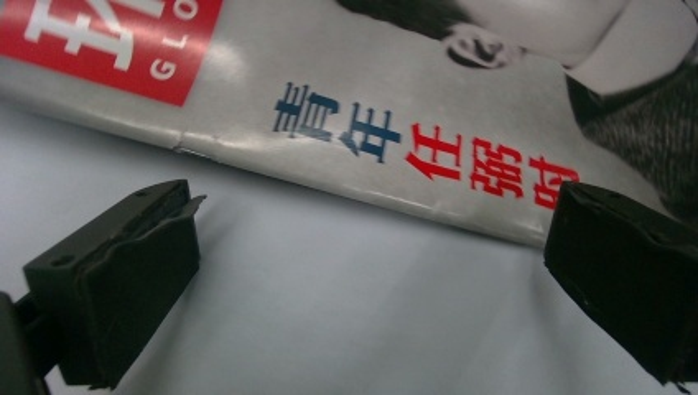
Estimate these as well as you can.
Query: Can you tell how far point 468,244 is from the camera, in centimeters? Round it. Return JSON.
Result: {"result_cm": 11}
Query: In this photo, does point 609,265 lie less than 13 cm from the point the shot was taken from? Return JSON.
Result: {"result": true}
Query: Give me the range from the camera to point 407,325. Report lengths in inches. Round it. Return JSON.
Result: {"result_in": 4}
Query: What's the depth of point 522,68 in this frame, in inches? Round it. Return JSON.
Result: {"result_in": 5}
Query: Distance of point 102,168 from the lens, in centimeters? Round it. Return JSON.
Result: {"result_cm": 10}
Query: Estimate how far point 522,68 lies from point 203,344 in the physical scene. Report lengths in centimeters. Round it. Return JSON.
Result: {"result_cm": 13}
